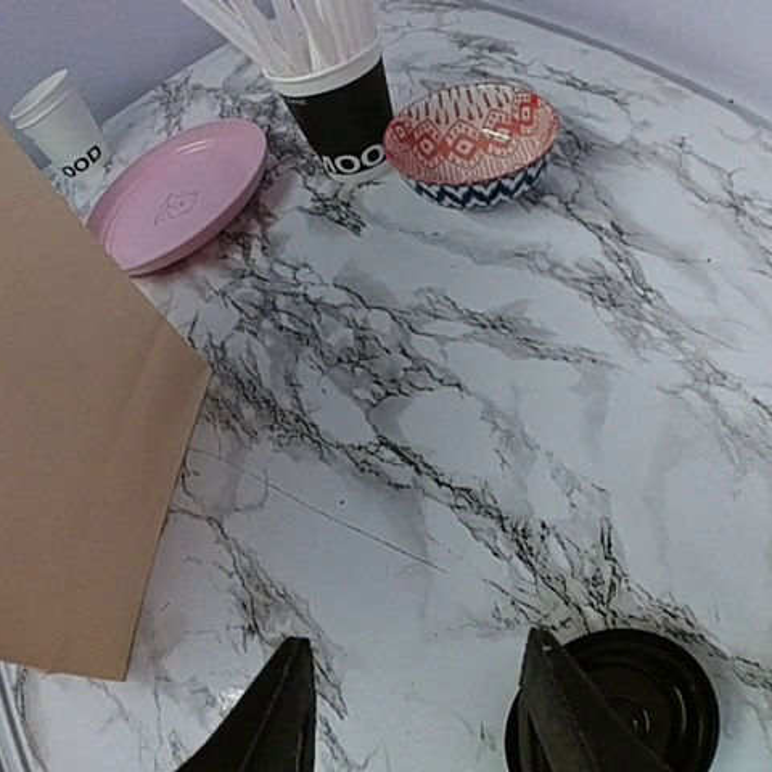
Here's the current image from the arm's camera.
1. Estimate how far the patterned bowl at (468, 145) sits to the left or right of the gripper tips. A rough figure will do.
44 mm right
2. Please estimate the fingertips' distance from the black lid at (658, 690). A rough figure will do.
roughly 164 mm
3. What is the remaining forward travel for the fingers to reach the patterned bowl? A rough figure will do.
roughly 365 mm
